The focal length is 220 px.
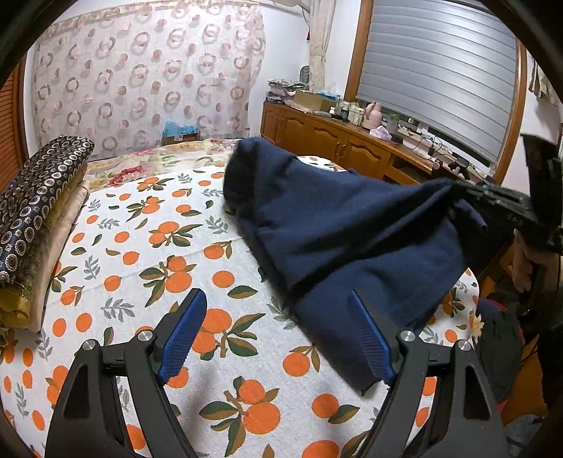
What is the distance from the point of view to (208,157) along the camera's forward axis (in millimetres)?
1096

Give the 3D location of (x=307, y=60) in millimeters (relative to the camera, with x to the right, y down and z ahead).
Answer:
(327, -1899, 1755)

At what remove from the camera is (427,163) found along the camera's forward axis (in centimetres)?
103.5

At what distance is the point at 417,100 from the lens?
3.809 feet

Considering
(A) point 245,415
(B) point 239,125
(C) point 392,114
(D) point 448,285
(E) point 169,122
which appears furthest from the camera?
(B) point 239,125

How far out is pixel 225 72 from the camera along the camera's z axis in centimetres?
153.6

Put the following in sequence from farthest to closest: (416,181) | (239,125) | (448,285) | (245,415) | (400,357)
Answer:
(239,125) > (416,181) > (448,285) > (245,415) > (400,357)

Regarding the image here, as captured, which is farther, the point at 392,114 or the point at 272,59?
the point at 272,59

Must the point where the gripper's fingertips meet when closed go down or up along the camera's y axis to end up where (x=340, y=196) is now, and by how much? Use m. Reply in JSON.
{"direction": "up", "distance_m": 0.074}

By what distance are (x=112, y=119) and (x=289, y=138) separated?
162.5cm

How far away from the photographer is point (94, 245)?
7.44 inches

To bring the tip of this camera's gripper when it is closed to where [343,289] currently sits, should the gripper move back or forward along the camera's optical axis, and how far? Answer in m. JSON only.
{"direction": "forward", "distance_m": 0.042}

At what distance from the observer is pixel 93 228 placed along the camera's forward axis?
20.7 cm

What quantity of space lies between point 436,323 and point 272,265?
0.652ft

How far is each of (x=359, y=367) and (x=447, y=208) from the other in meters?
0.17

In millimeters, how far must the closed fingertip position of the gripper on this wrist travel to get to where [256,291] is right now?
65

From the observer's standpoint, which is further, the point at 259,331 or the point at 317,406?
the point at 259,331

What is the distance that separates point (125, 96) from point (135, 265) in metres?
1.93

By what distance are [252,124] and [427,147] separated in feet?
5.48

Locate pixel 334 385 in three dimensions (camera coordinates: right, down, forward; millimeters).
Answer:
(44, 113, 133)

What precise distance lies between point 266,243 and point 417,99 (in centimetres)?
179.0

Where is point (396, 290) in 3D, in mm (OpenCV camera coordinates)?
(104, 46, 165)

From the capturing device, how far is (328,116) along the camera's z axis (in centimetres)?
153.6

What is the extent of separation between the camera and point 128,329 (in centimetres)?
13.6

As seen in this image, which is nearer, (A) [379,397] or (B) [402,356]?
(B) [402,356]

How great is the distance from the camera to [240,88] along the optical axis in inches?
66.92

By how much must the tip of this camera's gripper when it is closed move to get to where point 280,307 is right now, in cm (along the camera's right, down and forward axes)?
(0.3, 2.7, 5.3)
